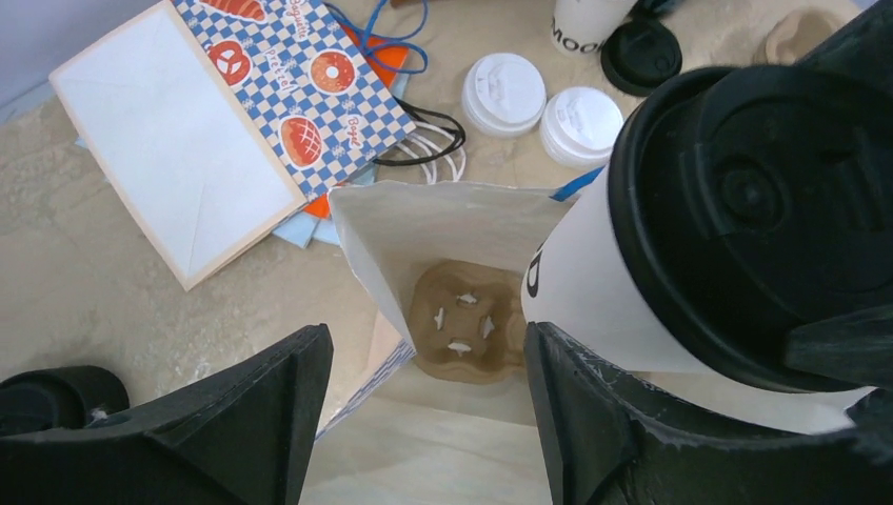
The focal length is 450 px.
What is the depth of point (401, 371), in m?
0.438
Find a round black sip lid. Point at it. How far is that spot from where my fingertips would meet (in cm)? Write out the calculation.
Where the fingertips would meet: at (429, 333), depth ≈ 14.8 cm
Round black sip lid: at (752, 170), depth ≈ 10.1 cm
Ahead = object depth - fingertip depth = 10.1 - 14.8 = -4.7 cm
Right of the fingertips ≈ 7.5 cm
Down from the fingertips ≈ -4.4 cm
Distance = √(ahead² + right² + down²) = √((-4.7)² + 7.5² + (-4.4)²) = 9.9 cm
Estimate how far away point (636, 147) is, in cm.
11.0
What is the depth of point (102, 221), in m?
0.448
